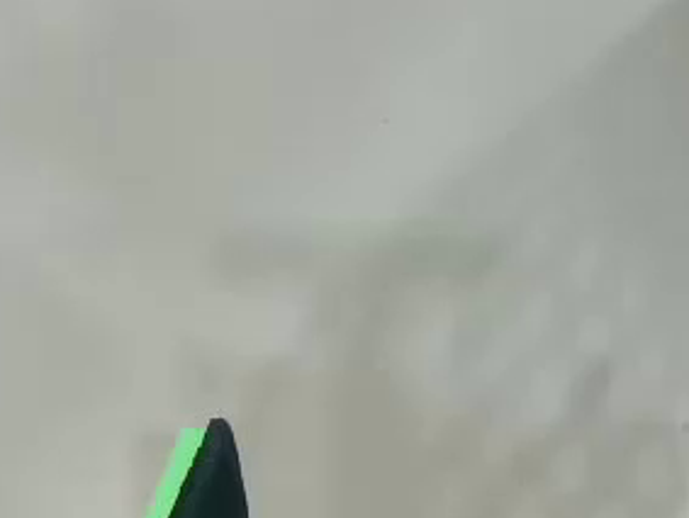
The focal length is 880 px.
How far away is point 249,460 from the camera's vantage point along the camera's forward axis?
243 mm

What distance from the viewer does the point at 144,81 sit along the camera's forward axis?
0.25 metres

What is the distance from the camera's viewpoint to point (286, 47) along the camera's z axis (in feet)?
0.82

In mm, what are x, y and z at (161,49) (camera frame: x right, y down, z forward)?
(-54, -60, 250)

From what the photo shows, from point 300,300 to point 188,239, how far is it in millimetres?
36

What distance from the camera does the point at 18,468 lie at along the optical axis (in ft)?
0.80

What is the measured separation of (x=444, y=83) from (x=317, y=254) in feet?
0.20

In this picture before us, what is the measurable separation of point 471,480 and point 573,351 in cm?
4.7

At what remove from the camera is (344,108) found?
0.817 ft

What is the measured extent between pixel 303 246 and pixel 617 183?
9.3 centimetres

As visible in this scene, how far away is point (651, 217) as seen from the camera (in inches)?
9.76

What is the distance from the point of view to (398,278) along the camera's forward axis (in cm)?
24.6

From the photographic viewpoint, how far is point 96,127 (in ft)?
0.81

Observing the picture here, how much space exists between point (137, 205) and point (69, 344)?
1.73 inches

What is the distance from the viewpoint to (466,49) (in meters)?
0.25

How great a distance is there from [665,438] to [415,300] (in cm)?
8.5

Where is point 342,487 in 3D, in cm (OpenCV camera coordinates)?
(-0.2, 6.4, 24.3)

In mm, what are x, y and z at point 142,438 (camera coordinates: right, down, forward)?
(-58, 51, 243)
